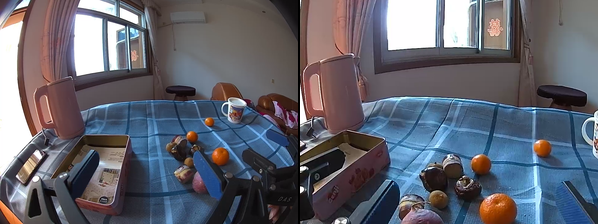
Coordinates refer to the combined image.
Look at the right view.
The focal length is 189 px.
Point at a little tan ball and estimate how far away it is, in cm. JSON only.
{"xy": [438, 199], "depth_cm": 23.9}
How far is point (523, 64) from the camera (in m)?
2.334
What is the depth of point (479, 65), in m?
1.850
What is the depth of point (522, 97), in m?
2.478
